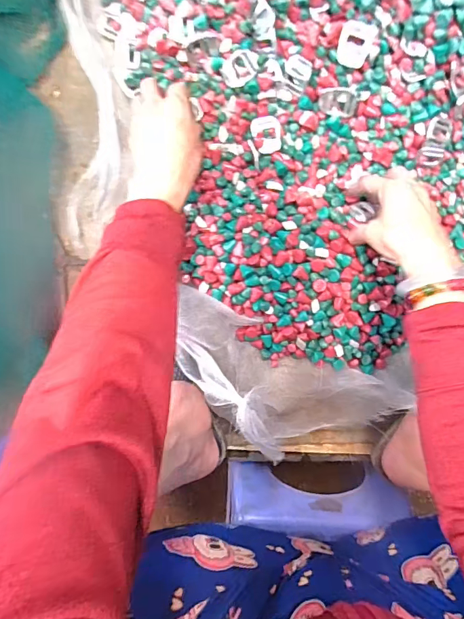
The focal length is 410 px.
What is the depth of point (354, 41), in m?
0.419
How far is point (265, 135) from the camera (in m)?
0.470
